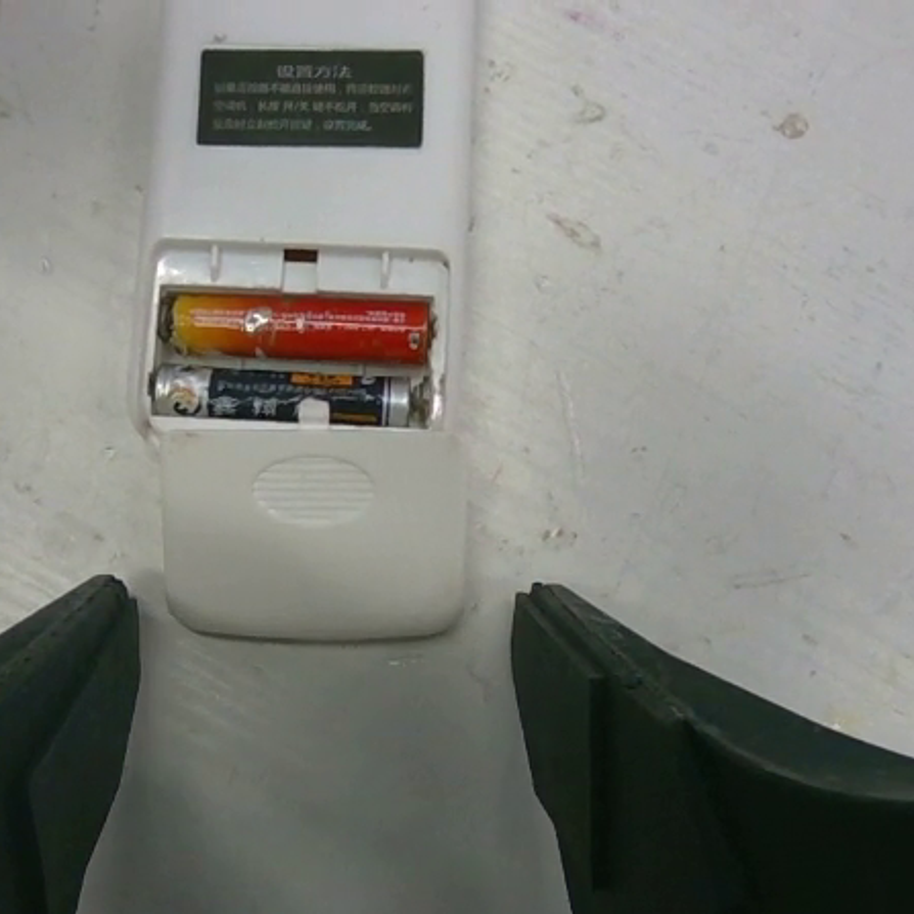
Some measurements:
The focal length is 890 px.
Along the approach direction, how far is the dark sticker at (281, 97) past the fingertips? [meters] Approximately 0.061m.
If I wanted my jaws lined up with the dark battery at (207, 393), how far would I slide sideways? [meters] 0.019m left.
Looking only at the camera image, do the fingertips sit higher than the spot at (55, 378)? No.
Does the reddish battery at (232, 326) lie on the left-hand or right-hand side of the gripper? Left.
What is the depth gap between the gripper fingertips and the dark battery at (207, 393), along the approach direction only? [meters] Approximately 0.024m.
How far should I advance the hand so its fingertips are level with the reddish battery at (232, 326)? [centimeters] Approximately 3.3cm.
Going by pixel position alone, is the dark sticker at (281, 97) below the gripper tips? No.
